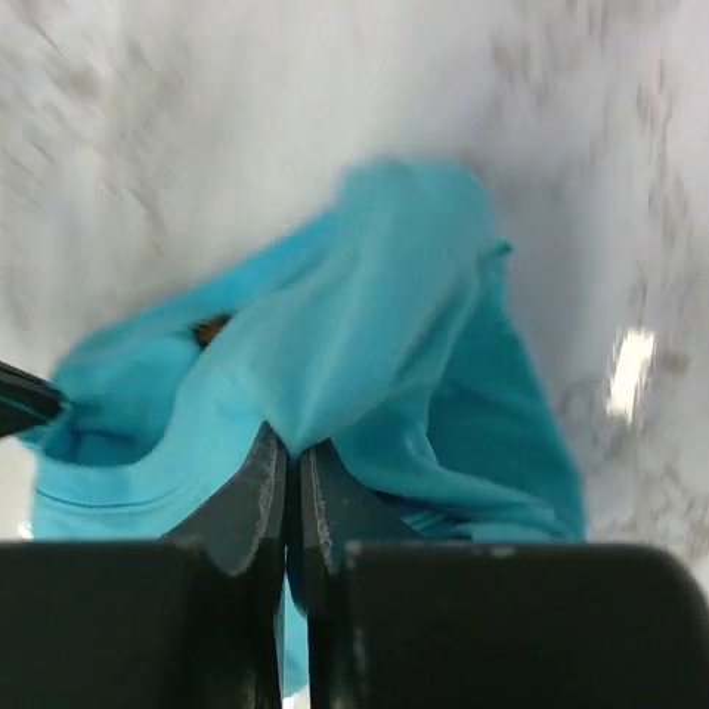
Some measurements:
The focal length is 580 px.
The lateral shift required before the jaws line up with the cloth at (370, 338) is 1.7 centimetres right.
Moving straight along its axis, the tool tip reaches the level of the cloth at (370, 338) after 0.9 centimetres.
